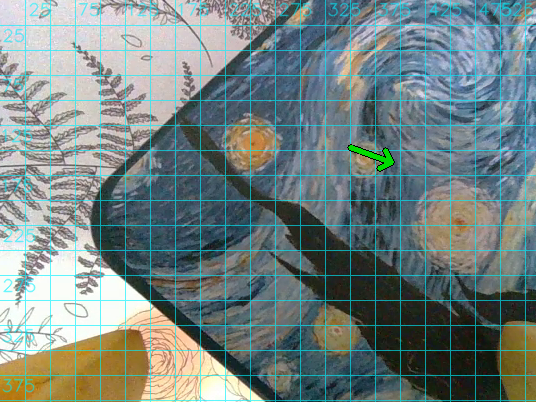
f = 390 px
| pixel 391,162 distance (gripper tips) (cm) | 4.8 |
